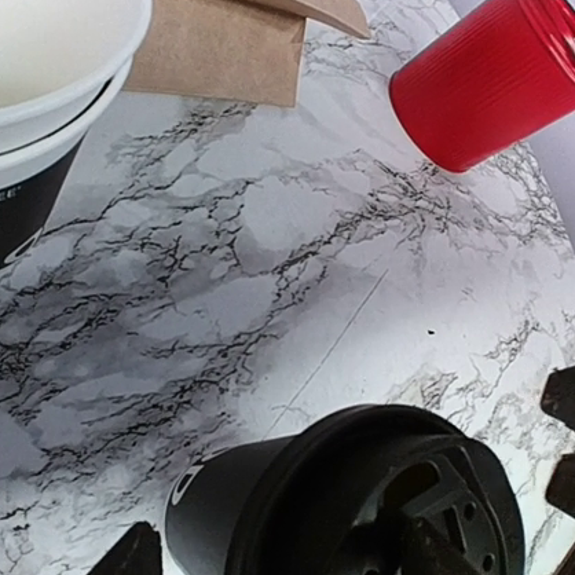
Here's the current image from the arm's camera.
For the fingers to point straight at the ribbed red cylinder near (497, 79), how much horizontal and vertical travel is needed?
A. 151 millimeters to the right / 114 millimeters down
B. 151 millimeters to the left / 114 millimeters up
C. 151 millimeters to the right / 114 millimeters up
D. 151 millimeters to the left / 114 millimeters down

C.

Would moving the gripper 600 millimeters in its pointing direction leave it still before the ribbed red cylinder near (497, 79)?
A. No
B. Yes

A.

